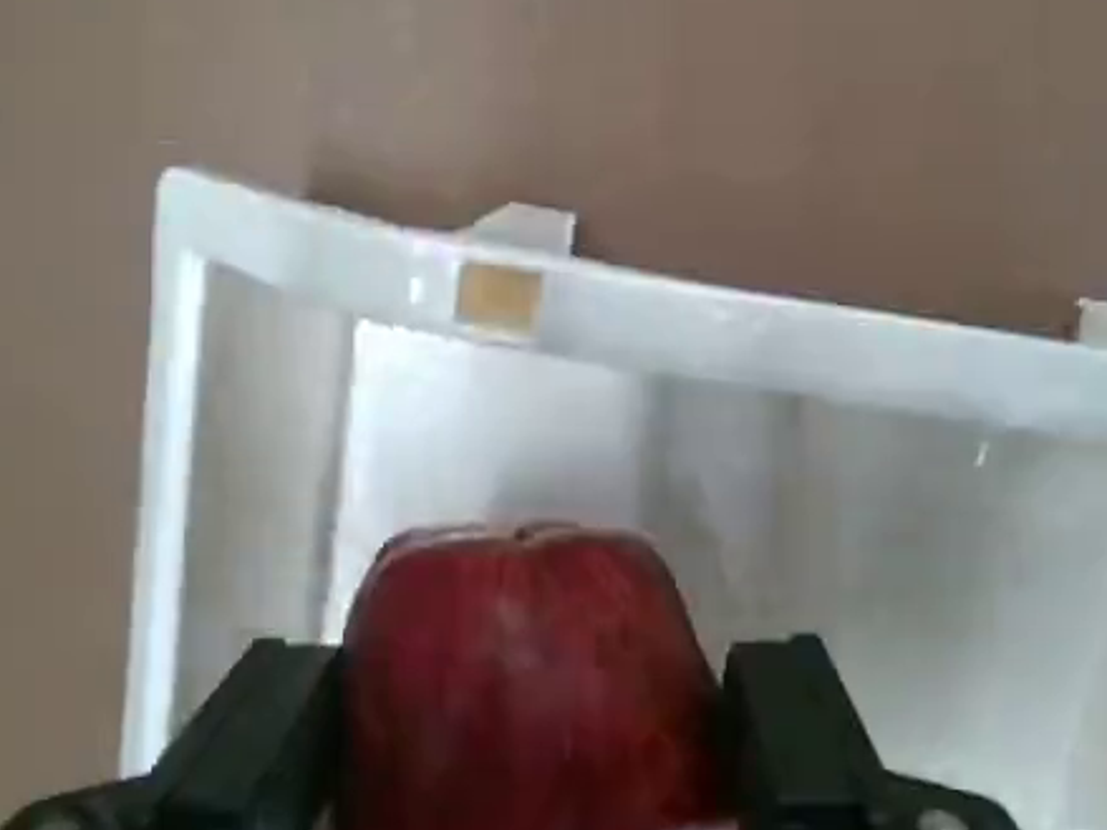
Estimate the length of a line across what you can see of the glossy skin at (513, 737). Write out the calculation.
Physical size ~ 4.8 cm
Opposite edges: (349, 737), (712, 737)
Apparent size = 712 - 349 = 363 px
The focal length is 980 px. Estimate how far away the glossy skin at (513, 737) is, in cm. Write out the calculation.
Depth = focal length * physical size / apparent size = 980 * 4.8 / 363 = 13.0 cm
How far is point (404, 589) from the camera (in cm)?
13.2
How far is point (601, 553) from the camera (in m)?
0.139
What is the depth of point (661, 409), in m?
0.234
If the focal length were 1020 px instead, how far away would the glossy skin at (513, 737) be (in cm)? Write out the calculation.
Depth = focal length * physical size / apparent size = 1020 * 4.8 / 363 = 13.5 cm
